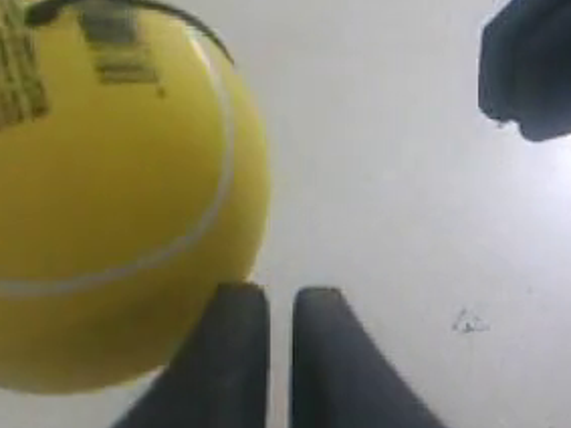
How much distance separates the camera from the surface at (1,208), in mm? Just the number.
122

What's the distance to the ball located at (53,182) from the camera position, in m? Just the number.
0.122

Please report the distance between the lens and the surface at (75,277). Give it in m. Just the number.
0.124

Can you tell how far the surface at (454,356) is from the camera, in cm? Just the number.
33.2

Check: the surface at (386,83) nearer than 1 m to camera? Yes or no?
yes

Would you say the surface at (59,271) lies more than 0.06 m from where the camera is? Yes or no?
yes

